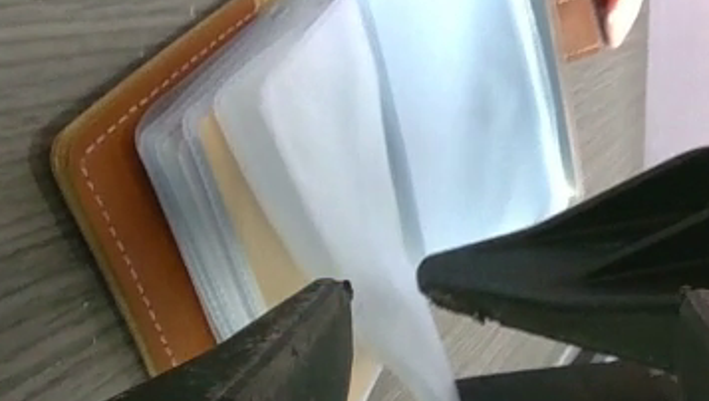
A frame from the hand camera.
Is the camera closer to the spot at pixel (606, 86) than to the spot at pixel (88, 98)? (yes/no)
No
Give the depth of the spot at pixel (185, 0) relative to the camera.
In this image, the depth of the spot at pixel (185, 0) is roughly 165 mm.
At what distance from the camera does the spot at pixel (646, 46) appear?
In camera coordinates, the spot at pixel (646, 46) has a depth of 589 mm.
Less than 62 mm from the camera: is that where the spot at pixel (76, 195) is? (yes/no)
No
From where the camera stands, is the spot at pixel (606, 223) or the spot at pixel (215, 161) closer?
From the camera's viewpoint, the closer of the spot at pixel (606, 223) and the spot at pixel (215, 161) is the spot at pixel (215, 161).
